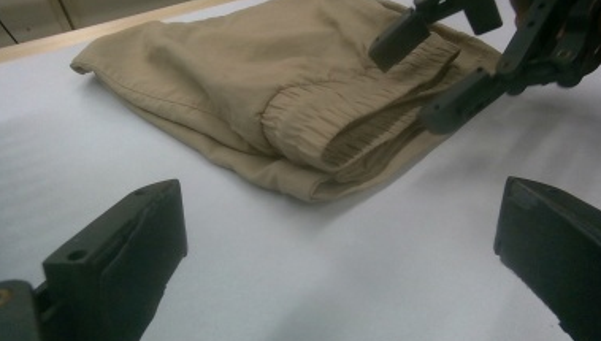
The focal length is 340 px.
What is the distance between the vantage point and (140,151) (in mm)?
223

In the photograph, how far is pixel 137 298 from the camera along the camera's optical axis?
0.071 metres

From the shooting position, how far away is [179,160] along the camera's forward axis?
0.216 m

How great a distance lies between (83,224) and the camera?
18.1cm

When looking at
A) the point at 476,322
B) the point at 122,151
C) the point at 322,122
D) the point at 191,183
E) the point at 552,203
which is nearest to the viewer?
the point at 552,203

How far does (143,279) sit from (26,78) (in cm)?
31.2

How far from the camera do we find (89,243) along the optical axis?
64 mm

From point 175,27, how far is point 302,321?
26.5cm

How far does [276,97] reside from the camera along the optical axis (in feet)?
0.621

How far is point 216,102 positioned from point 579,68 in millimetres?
191

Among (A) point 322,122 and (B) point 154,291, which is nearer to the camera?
(B) point 154,291

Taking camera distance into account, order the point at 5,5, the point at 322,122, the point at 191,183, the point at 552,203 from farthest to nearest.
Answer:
the point at 5,5, the point at 191,183, the point at 322,122, the point at 552,203

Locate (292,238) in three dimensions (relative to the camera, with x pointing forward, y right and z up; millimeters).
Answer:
(174, -4, -35)

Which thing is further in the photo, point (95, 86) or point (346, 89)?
point (95, 86)

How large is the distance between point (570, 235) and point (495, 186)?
0.144 meters

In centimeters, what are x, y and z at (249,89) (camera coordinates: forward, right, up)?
(19.5, -2.9, 4.6)

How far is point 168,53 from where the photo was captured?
261 millimetres

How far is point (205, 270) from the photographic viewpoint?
0.531 ft

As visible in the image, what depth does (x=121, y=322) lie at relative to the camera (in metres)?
0.066

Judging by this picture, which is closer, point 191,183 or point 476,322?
point 476,322

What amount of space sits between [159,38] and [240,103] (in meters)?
0.134

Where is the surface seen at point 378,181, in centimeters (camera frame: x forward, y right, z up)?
(20.0, 4.5, -0.6)

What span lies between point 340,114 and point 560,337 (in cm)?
13.6
